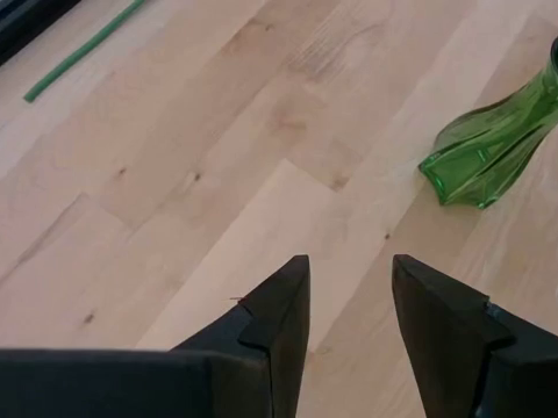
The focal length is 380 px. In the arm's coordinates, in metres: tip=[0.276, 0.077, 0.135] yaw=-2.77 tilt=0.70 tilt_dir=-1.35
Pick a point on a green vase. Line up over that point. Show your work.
Green vase: at (500, 132)
Where the gripper would land: (305, 315)
Error right in the picture ≈ 0.106 m
Error up in the picture ≈ 0.098 m
Picture right, in the arm's axes = (cos(yaw), sin(yaw)) = (cos(-2.77), sin(-2.77)) = (-0.932, -0.363)
Picture up, in the arm's axes = (-sin(yaw), cos(yaw)) = (0.363, -0.932)
Move = error right × picture right + error up × picture up = 0.106 × (-0.932, -0.363) + 0.098 × (0.363, -0.932) = (-0.063, -0.130) m
Target = tip + move = (0.276, 0.077) + (-0.063, -0.130) = (0.213, -0.053) m
Distance to move = √((-0.063)² + (-0.130)²) = 0.144 m
Lined up before moving (within 0.02 m)? 0.144 ≥ 0.02, so no
